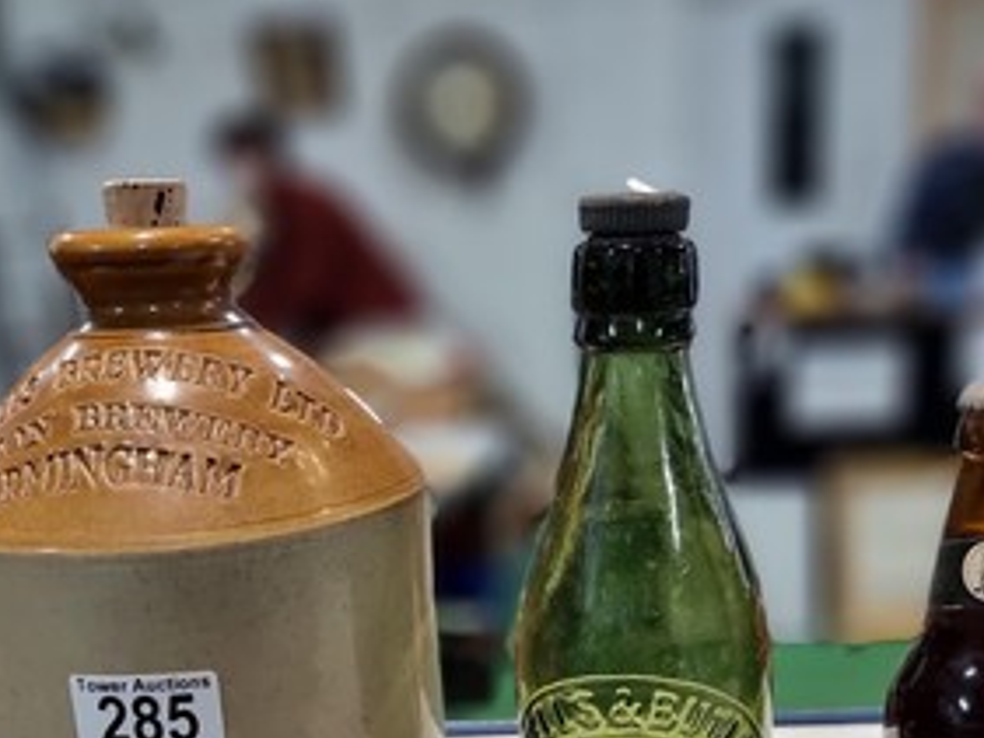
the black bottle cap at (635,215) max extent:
2.8 cm
